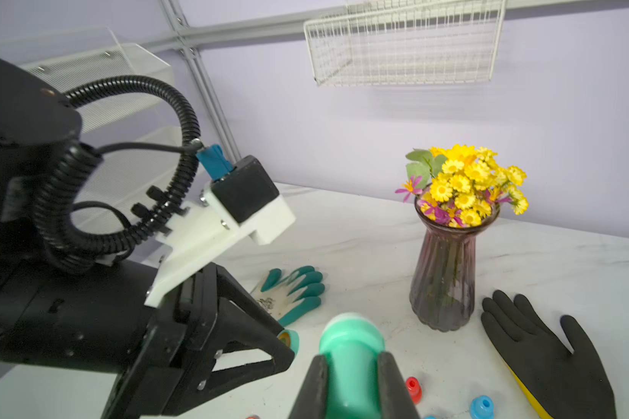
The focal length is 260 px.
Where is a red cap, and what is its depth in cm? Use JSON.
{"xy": [417, 386], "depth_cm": 33.4}
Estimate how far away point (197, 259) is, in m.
0.14
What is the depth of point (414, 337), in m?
0.42
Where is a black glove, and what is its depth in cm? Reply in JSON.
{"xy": [564, 382], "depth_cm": 33.0}
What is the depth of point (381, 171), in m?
0.67
